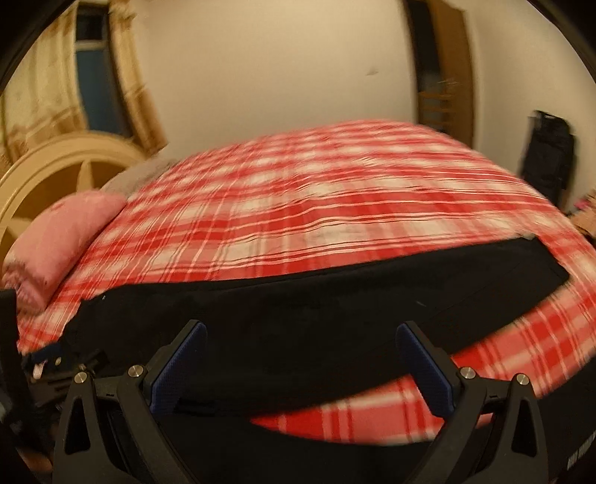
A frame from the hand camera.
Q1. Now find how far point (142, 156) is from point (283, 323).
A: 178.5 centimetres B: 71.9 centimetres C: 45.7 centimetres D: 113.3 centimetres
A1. A

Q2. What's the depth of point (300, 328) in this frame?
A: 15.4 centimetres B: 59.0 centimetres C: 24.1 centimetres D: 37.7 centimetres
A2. C

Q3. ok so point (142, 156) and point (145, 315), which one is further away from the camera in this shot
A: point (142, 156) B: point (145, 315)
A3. A

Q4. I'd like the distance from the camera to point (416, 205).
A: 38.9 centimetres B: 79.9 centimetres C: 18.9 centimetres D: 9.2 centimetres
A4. A

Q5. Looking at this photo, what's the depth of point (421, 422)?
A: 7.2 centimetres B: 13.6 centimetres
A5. B

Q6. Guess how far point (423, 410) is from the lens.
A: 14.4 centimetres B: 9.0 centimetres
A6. A

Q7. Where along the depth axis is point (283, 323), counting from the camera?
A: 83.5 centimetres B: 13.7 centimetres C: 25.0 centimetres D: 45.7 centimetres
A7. C

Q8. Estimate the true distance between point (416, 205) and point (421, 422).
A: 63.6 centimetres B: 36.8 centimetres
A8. B

